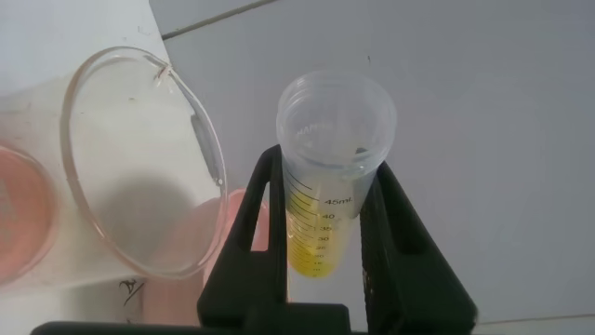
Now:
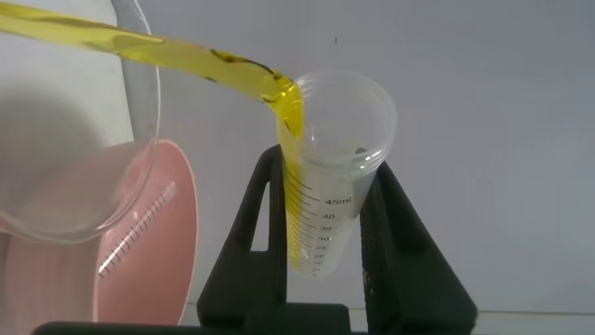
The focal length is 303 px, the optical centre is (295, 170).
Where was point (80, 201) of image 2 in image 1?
[184, 246]
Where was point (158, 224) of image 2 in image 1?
hidden
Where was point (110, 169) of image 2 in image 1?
[201, 219]
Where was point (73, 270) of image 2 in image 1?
[188, 298]
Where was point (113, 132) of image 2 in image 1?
[201, 194]
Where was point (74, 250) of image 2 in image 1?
[186, 283]
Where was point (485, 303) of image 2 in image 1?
out of view
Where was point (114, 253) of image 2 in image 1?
hidden
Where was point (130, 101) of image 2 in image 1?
[210, 167]
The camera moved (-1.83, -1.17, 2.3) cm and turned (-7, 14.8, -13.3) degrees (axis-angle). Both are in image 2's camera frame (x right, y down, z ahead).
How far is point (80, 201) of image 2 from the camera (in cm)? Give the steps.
In image 1: (184, 246)
Lens distortion: small
Without the rotation = (184, 246) rotated by (7, -14.8, 13.3) degrees = (74, 175)
Shift in y = 175 - 201 = -26 px
Pixels from centre = 175 - 170 = 5 px
Depth = (focal length × move down - pixels from centre × move ahead) / shift = (303 × (-1.17) - 5 × 2.3) / (-26) = (-354.51 - 11.5) / (-26) = -366.01 / (-26) = 14.1 cm
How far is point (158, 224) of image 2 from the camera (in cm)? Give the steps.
In image 1: hidden, so can't triangulate
Depth by eye ≈ 25.7 cm
